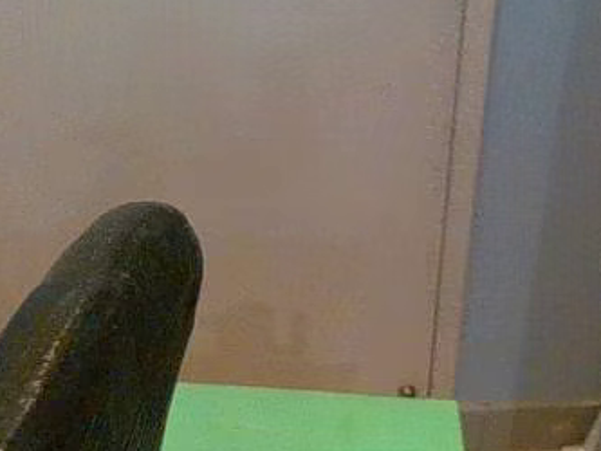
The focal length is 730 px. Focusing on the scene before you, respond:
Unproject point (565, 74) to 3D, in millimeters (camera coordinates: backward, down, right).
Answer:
(-865, -185, 326)

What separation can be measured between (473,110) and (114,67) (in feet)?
1.428

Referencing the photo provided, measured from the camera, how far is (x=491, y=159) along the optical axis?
3.001 feet

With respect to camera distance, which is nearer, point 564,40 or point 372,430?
point 372,430

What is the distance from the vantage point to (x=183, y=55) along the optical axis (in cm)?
86.8

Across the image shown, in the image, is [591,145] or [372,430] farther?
[591,145]

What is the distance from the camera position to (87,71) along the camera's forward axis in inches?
34.62

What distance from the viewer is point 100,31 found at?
2.818 feet

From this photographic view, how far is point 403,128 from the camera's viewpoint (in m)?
0.901

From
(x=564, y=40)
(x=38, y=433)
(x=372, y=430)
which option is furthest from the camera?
(x=564, y=40)

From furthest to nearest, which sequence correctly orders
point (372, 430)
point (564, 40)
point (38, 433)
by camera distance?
point (564, 40) → point (372, 430) → point (38, 433)

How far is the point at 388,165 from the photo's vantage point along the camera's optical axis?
3.025 ft

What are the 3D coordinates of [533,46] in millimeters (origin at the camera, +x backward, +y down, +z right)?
(-852, -217, 281)

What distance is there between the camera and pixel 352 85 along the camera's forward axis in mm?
879

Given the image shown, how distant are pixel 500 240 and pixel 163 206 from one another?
908 mm

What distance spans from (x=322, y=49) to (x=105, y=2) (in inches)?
9.95

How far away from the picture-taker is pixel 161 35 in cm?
85.9

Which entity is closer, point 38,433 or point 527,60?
point 38,433

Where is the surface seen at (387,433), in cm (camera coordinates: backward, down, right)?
(-47.6, 13.5, 5.7)

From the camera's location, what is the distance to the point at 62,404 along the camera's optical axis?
0.214ft

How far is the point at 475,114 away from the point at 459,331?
1.040 ft

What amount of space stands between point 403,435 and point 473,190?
51.5 cm

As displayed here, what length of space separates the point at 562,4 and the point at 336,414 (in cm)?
58.7
